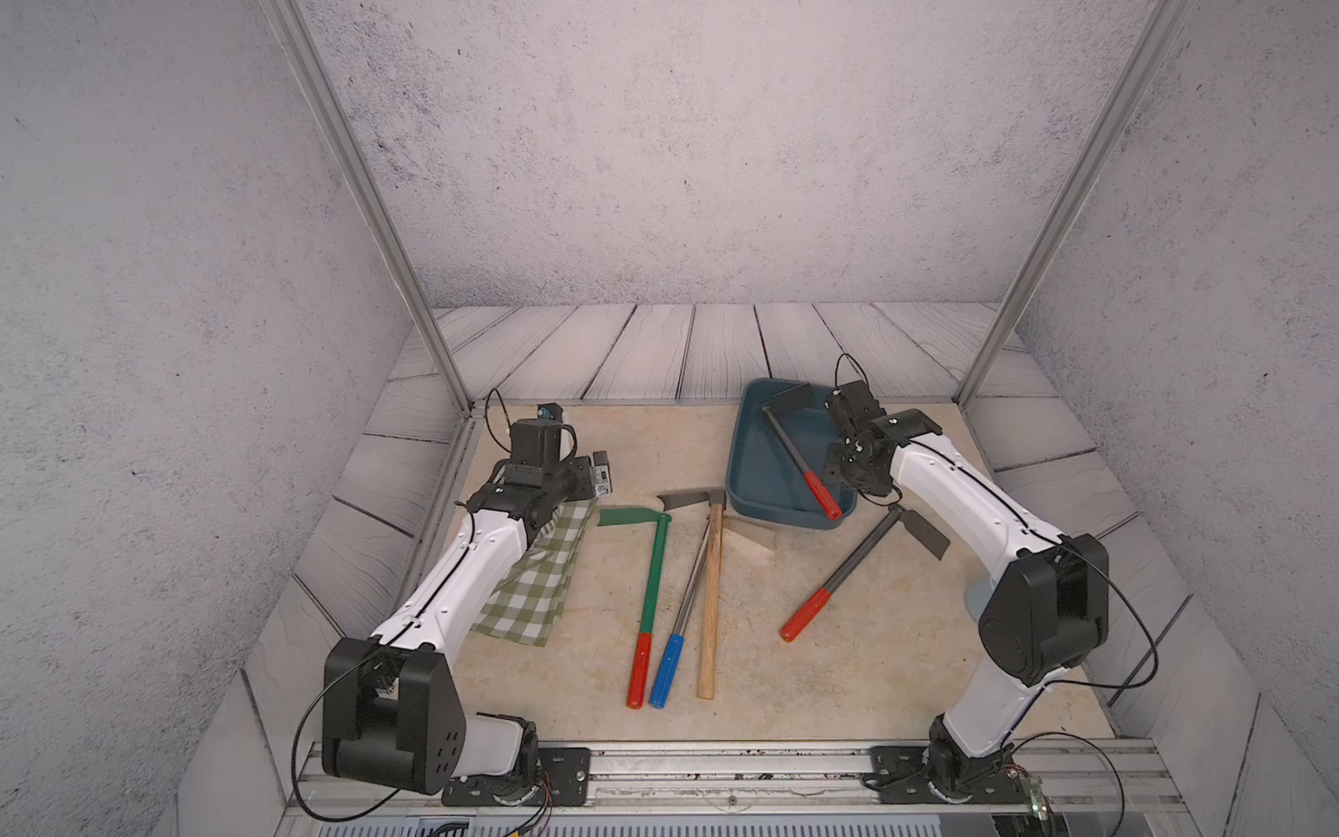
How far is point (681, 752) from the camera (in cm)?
78.0
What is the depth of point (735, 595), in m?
0.93
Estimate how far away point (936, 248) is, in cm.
98.3
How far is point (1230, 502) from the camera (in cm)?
66.0
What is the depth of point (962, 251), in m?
0.99
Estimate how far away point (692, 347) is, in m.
1.17
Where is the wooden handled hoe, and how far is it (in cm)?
(675, 496), 105.6 cm
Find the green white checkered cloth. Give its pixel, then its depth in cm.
(529, 608), 90.6 cm
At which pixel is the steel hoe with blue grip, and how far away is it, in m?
(669, 655), 0.842 m
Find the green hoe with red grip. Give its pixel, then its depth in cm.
(641, 660), 83.7 cm
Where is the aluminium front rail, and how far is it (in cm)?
(1068, 780), 75.9 cm
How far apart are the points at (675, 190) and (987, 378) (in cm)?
80.1
